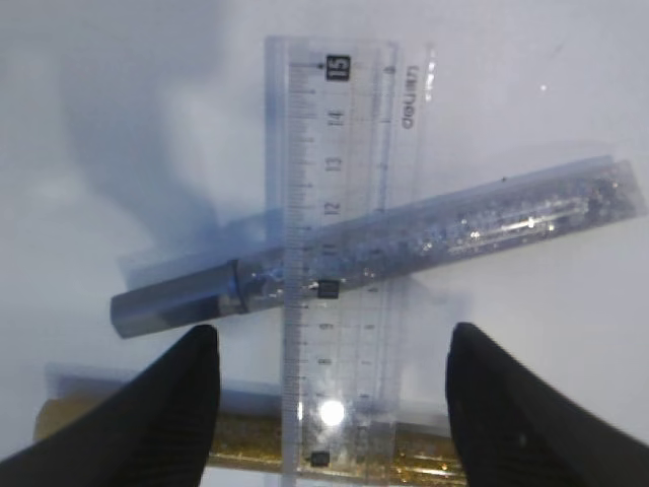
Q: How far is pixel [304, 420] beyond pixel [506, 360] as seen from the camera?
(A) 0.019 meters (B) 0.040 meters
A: (B) 0.040 meters
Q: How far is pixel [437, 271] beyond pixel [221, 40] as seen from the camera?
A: 0.021 meters
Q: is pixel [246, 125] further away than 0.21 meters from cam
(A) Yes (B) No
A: (B) No
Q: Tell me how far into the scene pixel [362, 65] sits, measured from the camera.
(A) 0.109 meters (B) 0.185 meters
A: (A) 0.109 meters
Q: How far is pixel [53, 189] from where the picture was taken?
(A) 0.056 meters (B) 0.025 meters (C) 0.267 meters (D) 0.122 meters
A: (D) 0.122 meters
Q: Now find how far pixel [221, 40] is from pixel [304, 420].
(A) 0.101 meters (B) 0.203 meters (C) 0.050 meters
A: (A) 0.101 meters
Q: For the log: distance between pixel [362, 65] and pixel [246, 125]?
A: 0.030 meters
